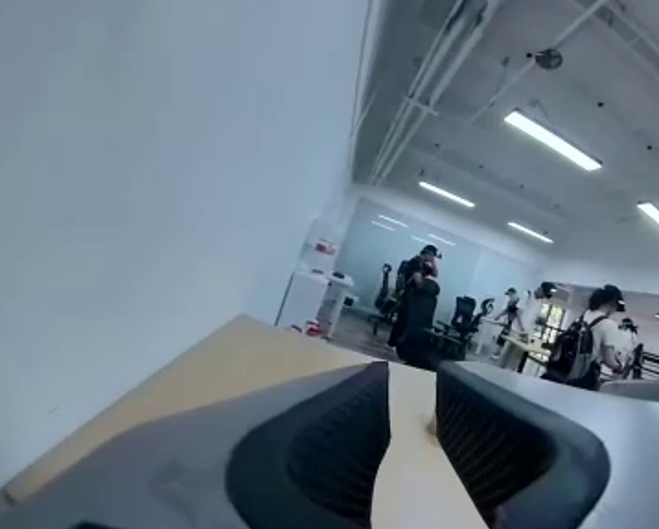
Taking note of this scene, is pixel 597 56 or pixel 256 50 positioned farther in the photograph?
pixel 597 56

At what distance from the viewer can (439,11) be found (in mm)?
1768

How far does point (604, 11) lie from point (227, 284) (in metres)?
2.833

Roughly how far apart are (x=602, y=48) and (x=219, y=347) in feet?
10.535

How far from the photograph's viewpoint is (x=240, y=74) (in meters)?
0.446

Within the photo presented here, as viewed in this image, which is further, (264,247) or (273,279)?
(273,279)

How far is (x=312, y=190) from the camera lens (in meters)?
1.700

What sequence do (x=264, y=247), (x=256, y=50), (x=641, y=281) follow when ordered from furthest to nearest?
(x=641, y=281)
(x=264, y=247)
(x=256, y=50)

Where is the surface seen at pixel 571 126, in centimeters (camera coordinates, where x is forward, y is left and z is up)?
(224.3, -283.1, 164.2)

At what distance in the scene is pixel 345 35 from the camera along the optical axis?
837mm

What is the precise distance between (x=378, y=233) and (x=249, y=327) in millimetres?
4011

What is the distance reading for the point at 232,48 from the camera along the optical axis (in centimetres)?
38.3

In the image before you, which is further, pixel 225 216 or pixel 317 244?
pixel 317 244

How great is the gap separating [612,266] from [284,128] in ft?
18.329

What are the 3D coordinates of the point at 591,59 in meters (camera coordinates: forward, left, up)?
(1.315, -2.190, 1.785)

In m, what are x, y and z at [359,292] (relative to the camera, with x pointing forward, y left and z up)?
(4.992, -0.529, -0.499)

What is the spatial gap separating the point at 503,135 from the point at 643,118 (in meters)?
1.941

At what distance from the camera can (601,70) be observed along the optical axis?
1349mm

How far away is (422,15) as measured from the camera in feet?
6.213

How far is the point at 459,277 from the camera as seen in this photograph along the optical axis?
15.062ft

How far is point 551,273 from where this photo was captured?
4100mm

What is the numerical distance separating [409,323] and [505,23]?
286.2cm

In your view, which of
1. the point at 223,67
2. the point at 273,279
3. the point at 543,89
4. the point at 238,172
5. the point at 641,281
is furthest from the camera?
the point at 641,281
